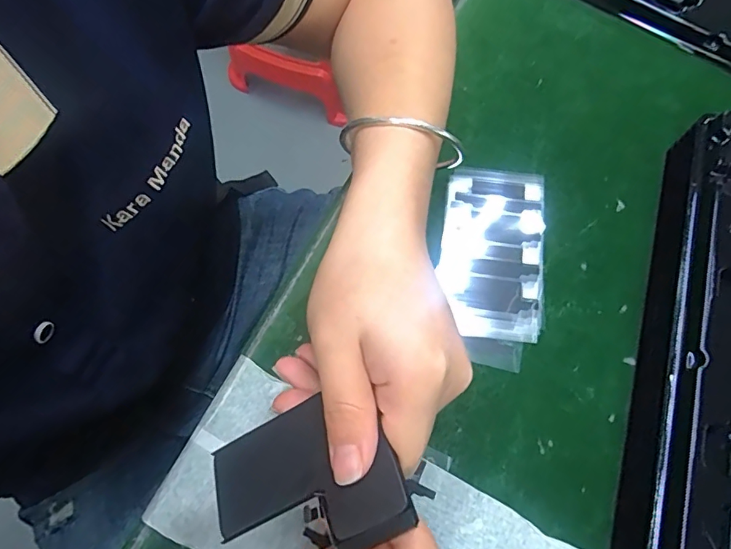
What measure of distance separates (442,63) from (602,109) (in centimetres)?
13.2

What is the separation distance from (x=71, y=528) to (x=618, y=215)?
0.519 meters

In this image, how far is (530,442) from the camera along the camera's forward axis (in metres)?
0.251

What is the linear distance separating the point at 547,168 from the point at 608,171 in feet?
0.123

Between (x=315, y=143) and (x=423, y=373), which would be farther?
(x=315, y=143)

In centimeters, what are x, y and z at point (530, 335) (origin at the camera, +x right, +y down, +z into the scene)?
(9.2, 3.4, 26.8)

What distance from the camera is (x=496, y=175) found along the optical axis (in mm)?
301

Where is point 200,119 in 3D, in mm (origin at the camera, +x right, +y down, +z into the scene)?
(-93, -87, 270)

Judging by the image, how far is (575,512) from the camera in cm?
23.9

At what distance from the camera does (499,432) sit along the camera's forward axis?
25.3 cm

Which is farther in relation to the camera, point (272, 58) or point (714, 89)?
point (272, 58)

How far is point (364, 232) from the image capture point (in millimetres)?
199

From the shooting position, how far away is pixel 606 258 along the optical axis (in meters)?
0.282

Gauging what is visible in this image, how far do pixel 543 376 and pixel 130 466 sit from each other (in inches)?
14.99

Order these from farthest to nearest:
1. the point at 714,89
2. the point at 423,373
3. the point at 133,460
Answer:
1. the point at 133,460
2. the point at 714,89
3. the point at 423,373

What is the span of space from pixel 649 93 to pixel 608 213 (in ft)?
0.329

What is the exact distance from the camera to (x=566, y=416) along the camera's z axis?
25.5 cm

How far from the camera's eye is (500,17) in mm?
353

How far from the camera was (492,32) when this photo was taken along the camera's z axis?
348 millimetres

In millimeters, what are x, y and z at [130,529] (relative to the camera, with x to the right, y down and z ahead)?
(-215, 234, 441)

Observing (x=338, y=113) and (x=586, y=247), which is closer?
(x=586, y=247)

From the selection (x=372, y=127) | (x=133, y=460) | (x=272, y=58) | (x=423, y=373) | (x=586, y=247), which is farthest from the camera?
(x=272, y=58)

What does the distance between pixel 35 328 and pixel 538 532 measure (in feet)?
0.887
